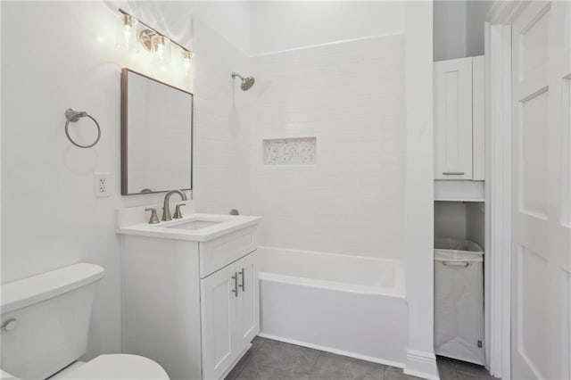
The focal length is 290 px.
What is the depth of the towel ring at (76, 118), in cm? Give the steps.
Edges: (82, 111), (82, 148)
Physical span ≈ 17.6 cm
Apparent span = 148 - 111 = 37 px
Distance = focal length × physical span / apparent span = 290 × 17.6 / 37 = 137.9 cm
